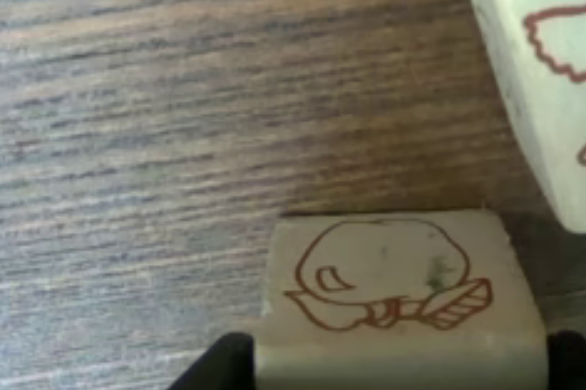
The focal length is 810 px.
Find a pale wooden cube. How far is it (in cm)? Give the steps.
Position in the image: (398, 331)
Opposite edges: (256, 372), (547, 372)
Size in the image = 547 - 256 = 291 px
True size ≈ 3.0 cm
Depth = focal length * true size / size in the image = 810 * 3.0 / 291 = 8.4 cm
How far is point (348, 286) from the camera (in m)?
0.094
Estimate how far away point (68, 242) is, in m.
0.109
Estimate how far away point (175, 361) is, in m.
0.115
